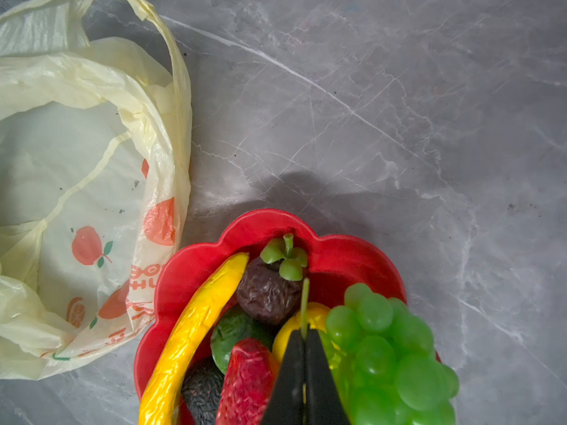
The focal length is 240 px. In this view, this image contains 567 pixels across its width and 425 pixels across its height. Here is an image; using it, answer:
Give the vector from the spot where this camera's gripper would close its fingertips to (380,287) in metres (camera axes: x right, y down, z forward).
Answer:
(0.072, 0.007, 0.092)

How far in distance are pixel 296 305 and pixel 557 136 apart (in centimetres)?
26.1

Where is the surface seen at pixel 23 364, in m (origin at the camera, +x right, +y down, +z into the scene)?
(-0.256, 0.139, 0.254)

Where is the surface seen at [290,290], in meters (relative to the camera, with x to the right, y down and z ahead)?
(0.006, 0.057, 0.188)

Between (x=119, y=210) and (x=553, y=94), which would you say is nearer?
(x=553, y=94)

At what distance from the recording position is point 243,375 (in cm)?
16.4

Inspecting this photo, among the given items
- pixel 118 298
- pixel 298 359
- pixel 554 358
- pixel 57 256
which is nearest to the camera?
pixel 298 359

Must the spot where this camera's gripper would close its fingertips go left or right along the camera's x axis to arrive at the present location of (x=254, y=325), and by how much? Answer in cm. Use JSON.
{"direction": "left", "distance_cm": 2.9}

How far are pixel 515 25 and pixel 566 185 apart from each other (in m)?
0.141

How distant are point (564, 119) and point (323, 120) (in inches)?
8.14

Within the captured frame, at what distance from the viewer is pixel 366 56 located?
228 millimetres

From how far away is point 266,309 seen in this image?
0.190m

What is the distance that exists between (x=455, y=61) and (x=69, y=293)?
1.593 ft

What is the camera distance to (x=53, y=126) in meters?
0.316

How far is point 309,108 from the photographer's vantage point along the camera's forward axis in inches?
9.46

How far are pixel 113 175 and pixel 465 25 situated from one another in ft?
1.305

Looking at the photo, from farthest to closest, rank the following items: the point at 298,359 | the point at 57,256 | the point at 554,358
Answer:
the point at 57,256 → the point at 554,358 → the point at 298,359

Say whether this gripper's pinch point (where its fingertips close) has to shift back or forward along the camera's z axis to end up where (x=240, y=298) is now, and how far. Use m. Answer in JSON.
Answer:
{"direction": "forward", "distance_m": 0.107}

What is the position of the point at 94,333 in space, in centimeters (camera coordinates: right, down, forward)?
(-18.0, 10.8, 24.2)

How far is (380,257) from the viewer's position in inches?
7.00

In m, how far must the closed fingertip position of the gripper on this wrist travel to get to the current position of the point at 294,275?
0.087

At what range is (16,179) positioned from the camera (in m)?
0.329

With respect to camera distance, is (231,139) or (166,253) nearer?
(166,253)

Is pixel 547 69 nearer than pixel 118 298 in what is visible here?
Yes

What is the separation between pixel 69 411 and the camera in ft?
1.007

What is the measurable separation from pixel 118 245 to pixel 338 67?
1.010 ft

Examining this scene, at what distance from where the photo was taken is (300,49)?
0.798 ft
